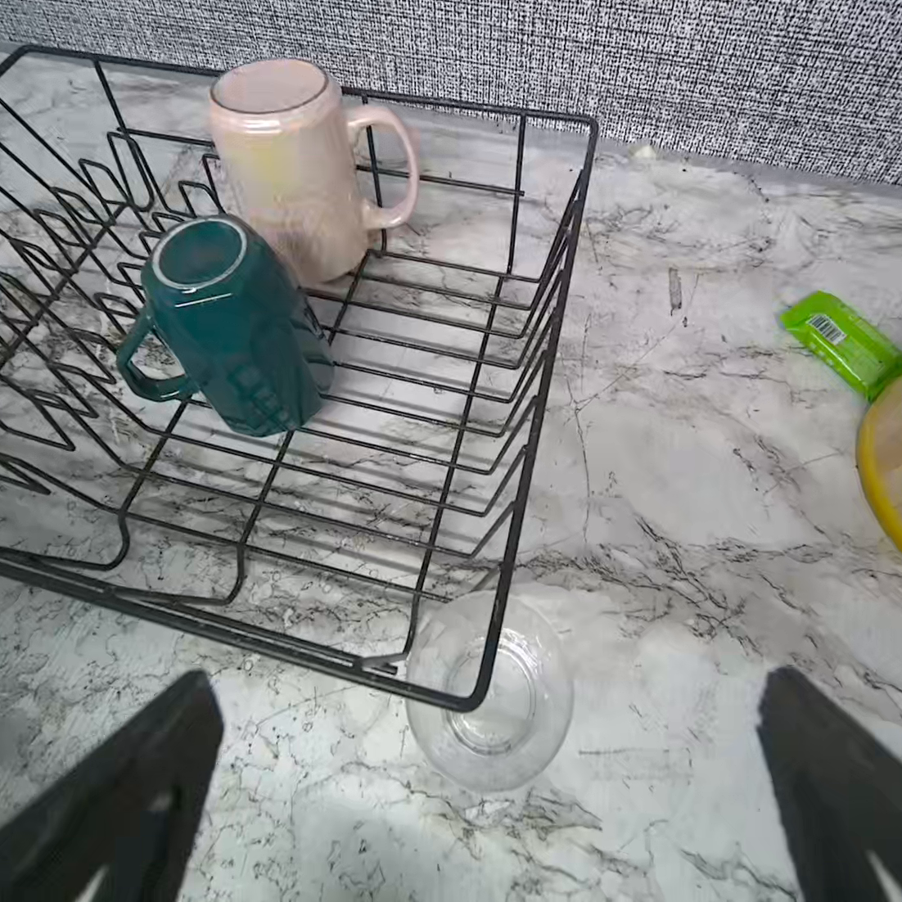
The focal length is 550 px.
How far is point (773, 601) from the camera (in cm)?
33.1
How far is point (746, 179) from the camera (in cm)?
51.4
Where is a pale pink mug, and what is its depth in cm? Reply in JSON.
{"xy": [291, 174], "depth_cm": 34.8}
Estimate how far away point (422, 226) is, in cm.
48.9
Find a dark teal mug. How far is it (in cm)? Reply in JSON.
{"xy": [232, 330], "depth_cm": 28.9}
